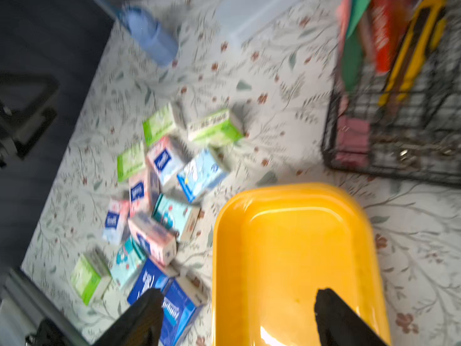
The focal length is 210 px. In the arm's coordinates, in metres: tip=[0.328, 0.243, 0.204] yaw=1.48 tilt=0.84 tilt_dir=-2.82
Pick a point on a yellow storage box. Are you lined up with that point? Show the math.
Yellow storage box: at (294, 248)
Spot straight below the gripper: (304, 266)
Error right in the picture ~ -0.012 m
Error up in the picture ~ 0.019 m
Picture right, in the arm's axes = (cos(yaw), sin(yaw)) = (cos(1.48), sin(1.48)) = (0.091, 0.996)
Picture up, in the arm's axes = (-sin(yaw), cos(yaw)) = (-0.996, 0.091)
Move = error right * picture right + error up * picture up = -0.012 * (0.091, 0.996) + 0.019 * (-0.996, 0.091) = (-0.020, -0.010) m
Goal = tip + move = (0.328, 0.243) + (-0.020, -0.010) = (0.308, 0.233) m
Distance to move = sqrt((-0.020)**2 + (-0.010)**2) = 0.022 m
Lined up (within 0.02 m)? 0.022 >= 0.02, so no
